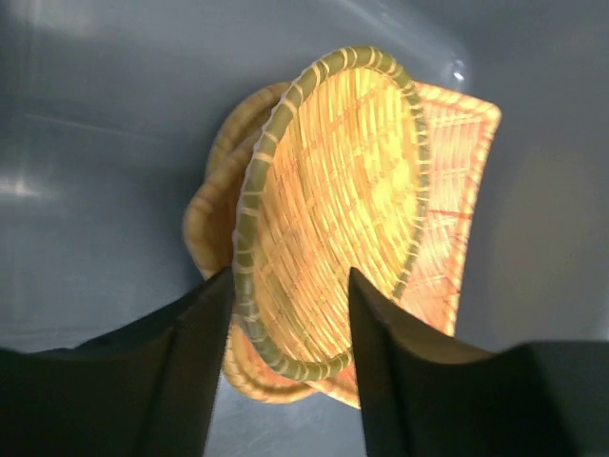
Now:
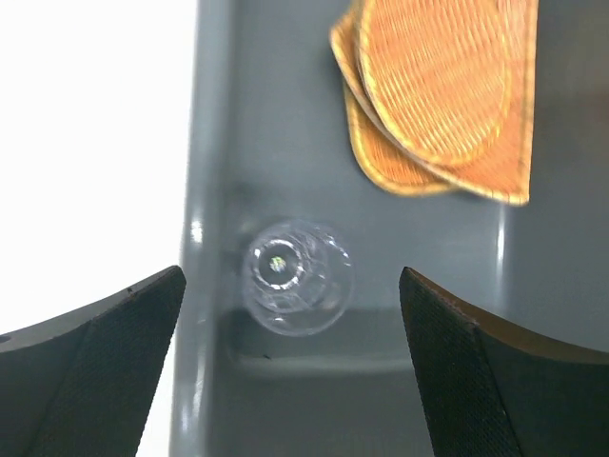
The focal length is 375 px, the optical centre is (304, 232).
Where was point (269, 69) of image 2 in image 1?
[58, 221]
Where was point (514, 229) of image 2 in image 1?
hidden
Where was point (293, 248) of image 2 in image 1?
out of view
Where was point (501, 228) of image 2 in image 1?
hidden
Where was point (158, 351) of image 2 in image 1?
on the gripper
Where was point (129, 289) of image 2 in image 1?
on the gripper
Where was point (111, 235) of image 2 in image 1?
out of view
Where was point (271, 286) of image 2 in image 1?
out of view
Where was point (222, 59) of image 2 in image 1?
out of view
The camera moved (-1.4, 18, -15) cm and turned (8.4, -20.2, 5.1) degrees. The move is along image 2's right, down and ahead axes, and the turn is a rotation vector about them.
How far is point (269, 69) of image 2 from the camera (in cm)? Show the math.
Same point in image 1: (58, 221)
Lens distortion: small
With the camera's turn undone = (58, 221) rotated by (-8.4, 20.2, -5.1) degrees = (218, 288)
Shift in y = 288 - 69 = 219 px
Pixels from centre = 288 - 232 = 56 px
Depth = (focal length * move down - pixels from centre * move ahead) / shift = (375 * 18 - 56 * (-15)) / 219 = (6750 - (-840)) / 219 = 7590 / 219 = 34.7 cm
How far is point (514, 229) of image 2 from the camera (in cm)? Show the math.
Same point in image 1: hidden, so can't triangulate
Depth: about 41.4 cm
